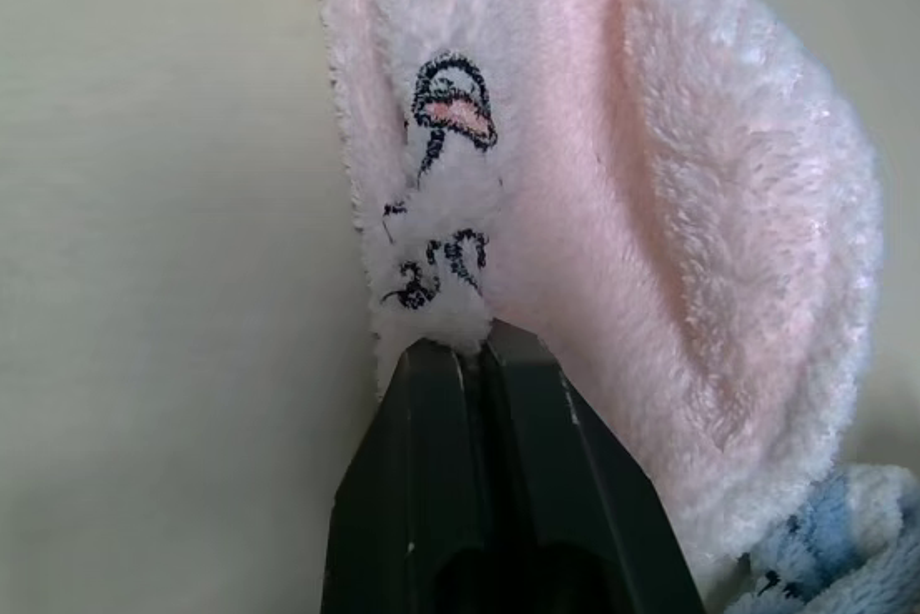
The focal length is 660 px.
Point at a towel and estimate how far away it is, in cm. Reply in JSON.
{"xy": [601, 158], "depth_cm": 11.0}
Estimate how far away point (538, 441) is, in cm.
6.5
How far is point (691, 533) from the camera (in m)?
0.094
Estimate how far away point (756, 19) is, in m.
0.094
